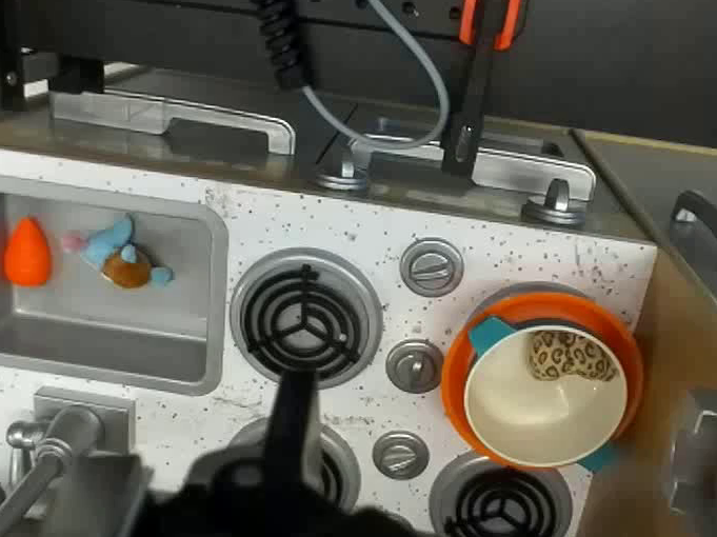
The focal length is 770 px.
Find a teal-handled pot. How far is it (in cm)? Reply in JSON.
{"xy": [543, 433], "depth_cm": 65.5}
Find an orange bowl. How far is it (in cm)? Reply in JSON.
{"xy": [455, 389], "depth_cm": 63.3}
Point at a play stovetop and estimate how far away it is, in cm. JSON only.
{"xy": [373, 411], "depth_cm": 71.8}
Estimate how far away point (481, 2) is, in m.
0.404
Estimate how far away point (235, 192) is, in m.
0.647
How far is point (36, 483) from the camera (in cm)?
64.1
